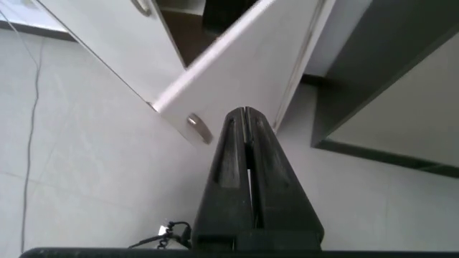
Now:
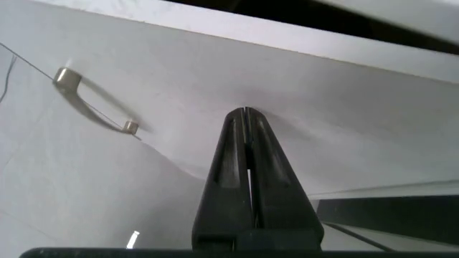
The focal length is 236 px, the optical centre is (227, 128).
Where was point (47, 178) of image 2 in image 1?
[86, 158]
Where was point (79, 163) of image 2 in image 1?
[110, 141]
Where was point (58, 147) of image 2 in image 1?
[90, 132]
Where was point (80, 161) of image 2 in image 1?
[110, 140]
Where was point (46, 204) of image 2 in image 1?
[89, 178]
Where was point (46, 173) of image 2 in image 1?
[84, 154]
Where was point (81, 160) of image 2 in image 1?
[111, 139]
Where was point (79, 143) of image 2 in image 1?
[107, 126]
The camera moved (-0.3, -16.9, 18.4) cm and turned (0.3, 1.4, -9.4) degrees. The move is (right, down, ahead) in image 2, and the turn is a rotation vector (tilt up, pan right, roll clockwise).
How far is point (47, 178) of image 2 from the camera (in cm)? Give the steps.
In image 1: (86, 158)
Lens distortion: small
With the camera's turn undone = (86, 158) rotated by (-0.3, -1.4, 9.4) degrees = (75, 135)
Parallax in y = 135 − 178 = -43 px
Pixels from centre = 135 − 128 = 7 px
Depth = (focal length × move down − pixels from centre × move ahead) ÷ parallax = (236 × (-16.9) − 7 × 18.4) ÷ (-43) = (-3988.4 − 128.8) ÷ (-43) = -4117.2 ÷ (-43) = 95.7 cm
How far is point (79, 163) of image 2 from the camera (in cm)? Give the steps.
In image 1: (110, 141)
Lens distortion: small
With the camera's turn undone = (110, 141) rotated by (-0.3, -1.4, 9.4) degrees = (102, 122)
Parallax in y = 122 − 163 = -41 px
Pixels from centre = 122 − 128 = -6 px
Depth = (focal length × move down − pixels from centre × move ahead) ÷ parallax = (236 × (-16.9) − (-6) × 18.4) ÷ (-41) = (-3988.4 − (-110.4)) ÷ (-41) = -3878 ÷ (-41) = 94.6 cm
